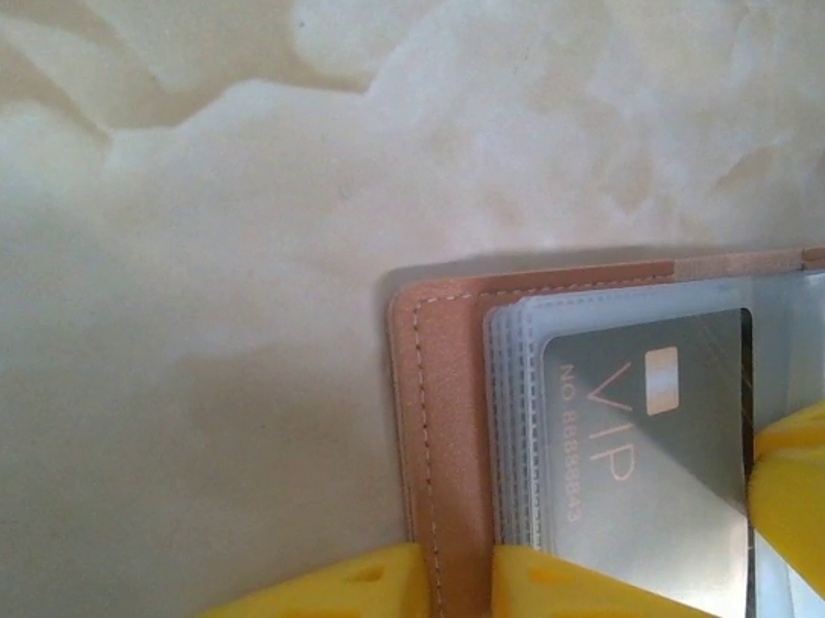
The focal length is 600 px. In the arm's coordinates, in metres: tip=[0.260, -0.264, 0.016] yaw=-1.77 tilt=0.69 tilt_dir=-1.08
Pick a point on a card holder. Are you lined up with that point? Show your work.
Card holder: pixel (430, 427)
Going straight down, the gripper lands at: (455, 573)
Error right in the picture ≈ -0.005 m
Error up in the picture ≈ 0.024 m
Picture right, in the arm's axes = (cos(yaw), sin(yaw)) = (cos(-1.77), sin(-1.77)) = (-0.198, -0.980)
Picture up, in the arm's axes = (-sin(yaw), cos(yaw)) = (0.980, -0.198)
Move = error right · picture right + error up · picture up = -0.005 · (-0.198, -0.980) + 0.024 · (0.980, -0.198) = (0.025, 0.000) m
Goal = tip + move = (0.260, -0.264) + (0.025, 0.000) = (0.285, -0.264) m
Length of the move = √(0.025² + 0.000²) = 0.025 m
Lined up (within 0.02 m)? 0.025 ≥ 0.02, so no
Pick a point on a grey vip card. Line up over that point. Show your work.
Grey vip card: pixel (643, 457)
Going straight down, the gripper lands at: (455, 573)
Error right in the picture ≈ 0.034 m
Error up in the picture ≈ 0.016 m
Picture right, in the arm's axes = (cos(yaw), sin(yaw)) = (cos(-1.77), sin(-1.77)) = (-0.198, -0.980)
Picture up, in the arm's axes = (-sin(yaw), cos(yaw)) = (0.980, -0.198)
Move = error right · picture right + error up · picture up = 0.034 · (-0.198, -0.980) + 0.016 · (0.980, -0.198) = (0.009, -0.036) m
Goal = tip + move = (0.260, -0.264) + (0.009, -0.036) = (0.269, -0.300) m
Length of the move = √(0.009² + (-0.036)²) = 0.037 m
Lined up before the move (within 0.02 m)? 0.037 ≥ 0.02, so no
